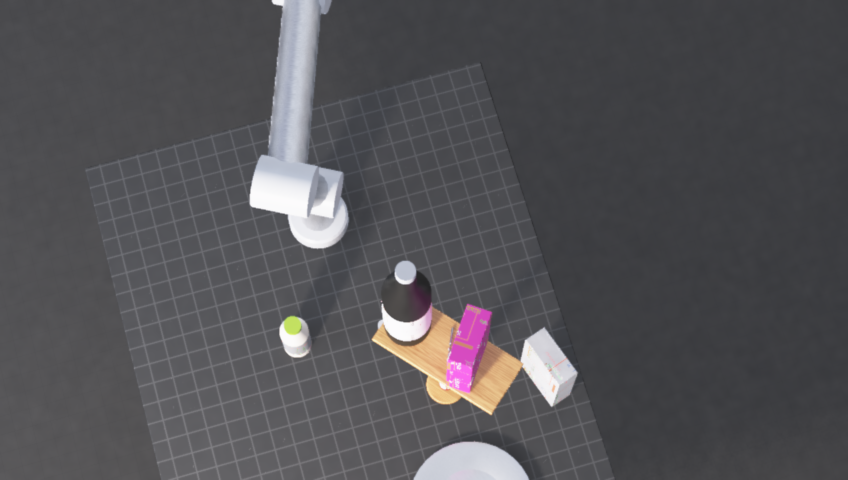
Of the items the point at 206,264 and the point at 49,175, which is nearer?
the point at 206,264

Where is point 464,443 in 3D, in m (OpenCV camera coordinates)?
(0.069, 0.347, 2.963)

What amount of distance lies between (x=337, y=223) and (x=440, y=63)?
1.031m

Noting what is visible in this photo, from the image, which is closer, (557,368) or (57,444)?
(557,368)

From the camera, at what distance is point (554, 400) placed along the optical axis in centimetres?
294.9

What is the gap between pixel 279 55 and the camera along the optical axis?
2.708 meters

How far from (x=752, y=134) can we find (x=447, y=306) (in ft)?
3.919

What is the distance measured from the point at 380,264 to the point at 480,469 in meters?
0.405

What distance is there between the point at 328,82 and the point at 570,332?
801 millimetres

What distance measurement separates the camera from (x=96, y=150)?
3939mm

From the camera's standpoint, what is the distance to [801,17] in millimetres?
4034

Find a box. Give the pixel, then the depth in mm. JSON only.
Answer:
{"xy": [548, 367], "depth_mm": 2845}

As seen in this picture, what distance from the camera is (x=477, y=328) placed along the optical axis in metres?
2.600

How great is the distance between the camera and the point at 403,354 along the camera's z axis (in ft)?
9.091

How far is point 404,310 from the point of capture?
2.586 m

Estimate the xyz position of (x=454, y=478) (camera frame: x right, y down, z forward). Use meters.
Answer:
(0.052, 0.406, 2.957)

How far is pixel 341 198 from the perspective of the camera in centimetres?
307.8

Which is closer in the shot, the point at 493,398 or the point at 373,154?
the point at 493,398
